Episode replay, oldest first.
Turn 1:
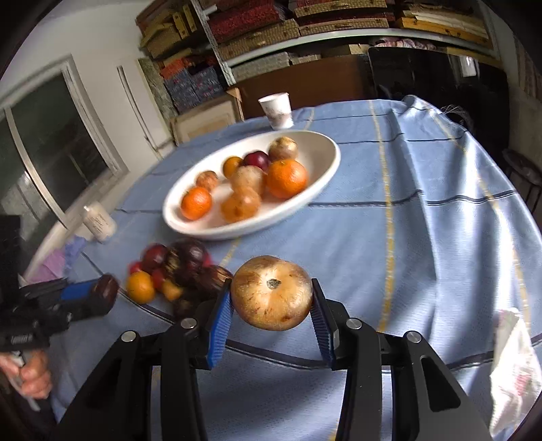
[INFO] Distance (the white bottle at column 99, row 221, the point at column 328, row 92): 49.2 inches
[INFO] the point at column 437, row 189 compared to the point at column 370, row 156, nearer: The point at column 437, row 189
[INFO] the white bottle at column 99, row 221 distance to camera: 13.7 inches
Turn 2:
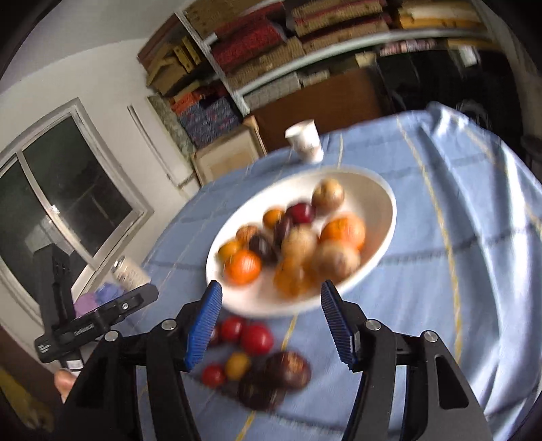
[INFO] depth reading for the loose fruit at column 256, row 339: 6.7 inches
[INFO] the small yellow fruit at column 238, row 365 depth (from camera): 6.2 inches
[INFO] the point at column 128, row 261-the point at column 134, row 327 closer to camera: The point at column 134, row 327
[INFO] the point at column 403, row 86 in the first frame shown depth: 29.4 inches
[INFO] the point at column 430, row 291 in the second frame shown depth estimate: 5.5 inches
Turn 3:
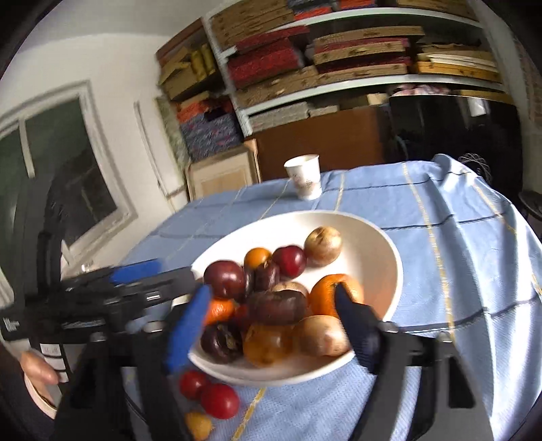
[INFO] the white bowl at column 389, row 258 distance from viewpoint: 7.3 inches
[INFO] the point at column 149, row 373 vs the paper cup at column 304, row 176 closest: The point at column 149, row 373
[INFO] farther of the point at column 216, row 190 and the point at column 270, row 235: The point at column 216, row 190
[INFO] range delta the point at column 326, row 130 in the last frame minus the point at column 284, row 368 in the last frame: 37.1 inches
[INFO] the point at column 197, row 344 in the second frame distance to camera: 2.7 inches
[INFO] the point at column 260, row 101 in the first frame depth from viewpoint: 17.1 inches
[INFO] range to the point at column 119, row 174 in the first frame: 46.4 inches
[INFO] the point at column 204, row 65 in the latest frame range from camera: 45.2 inches
